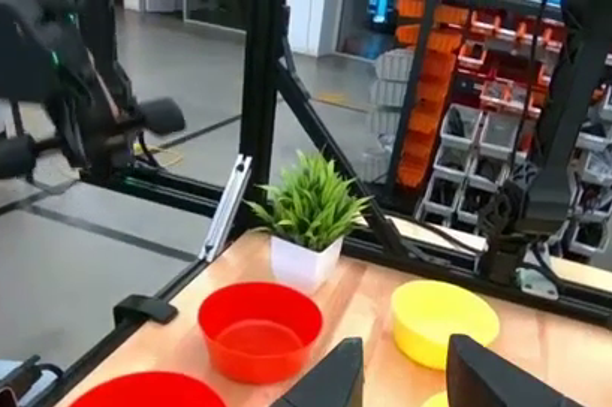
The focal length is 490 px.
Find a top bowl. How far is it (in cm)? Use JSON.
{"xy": [439, 311], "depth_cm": 55.8}
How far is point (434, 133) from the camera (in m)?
2.350
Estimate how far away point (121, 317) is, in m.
0.501
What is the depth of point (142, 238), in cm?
207.8
